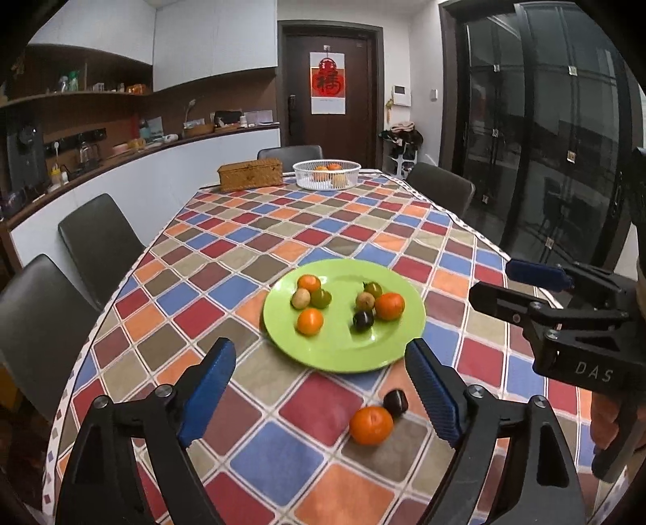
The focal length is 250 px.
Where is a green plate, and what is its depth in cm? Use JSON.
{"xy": [347, 351], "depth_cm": 28.1}
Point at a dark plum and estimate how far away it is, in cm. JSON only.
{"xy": [362, 320], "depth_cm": 30.3}
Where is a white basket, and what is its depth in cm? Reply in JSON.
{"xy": [327, 175], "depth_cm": 80.0}
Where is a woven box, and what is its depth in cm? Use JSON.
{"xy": [250, 174], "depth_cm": 88.4}
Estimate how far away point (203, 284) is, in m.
0.411
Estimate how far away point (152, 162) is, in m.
1.254
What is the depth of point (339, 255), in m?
0.478
